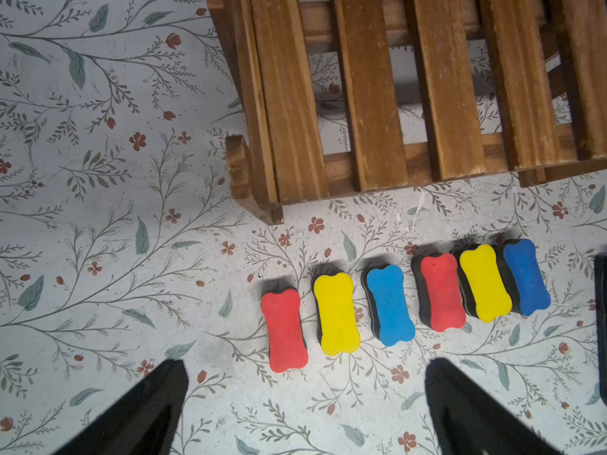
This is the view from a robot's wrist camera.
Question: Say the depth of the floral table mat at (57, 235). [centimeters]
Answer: Around 24.3 cm.

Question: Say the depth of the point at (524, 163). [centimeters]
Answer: Around 12.6 cm.

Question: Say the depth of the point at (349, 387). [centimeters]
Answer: Around 25.8 cm.

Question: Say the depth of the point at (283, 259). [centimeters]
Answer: Around 25.9 cm.

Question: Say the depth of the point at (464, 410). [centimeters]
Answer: Around 7.3 cm.

